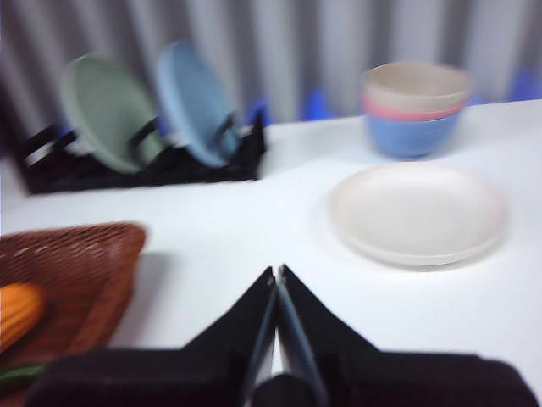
> Let me know the depth of pixel <427, 89>. In m, please. Number only.
0.612
> i need the depth for pixel <207, 92>
In m, please. Number only.
0.648
> i need the depth for pixel <84, 234>
In m, please. Number only.
0.420
> Say which is nearer to the lens: pixel <186, 283> or pixel <431, 146>.
pixel <186, 283>
